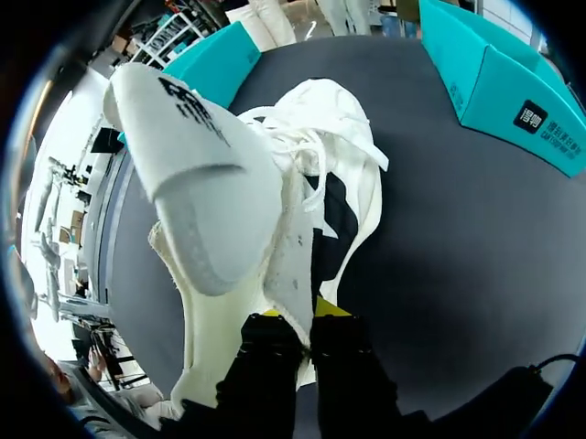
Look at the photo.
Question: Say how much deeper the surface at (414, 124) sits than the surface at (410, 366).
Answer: 0.057 m

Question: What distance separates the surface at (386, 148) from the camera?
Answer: 0.207 m

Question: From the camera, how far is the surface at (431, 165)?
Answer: 0.185 m

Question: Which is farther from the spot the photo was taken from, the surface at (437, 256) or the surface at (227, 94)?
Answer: the surface at (227, 94)

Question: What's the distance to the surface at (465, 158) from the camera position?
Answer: 0.171 m

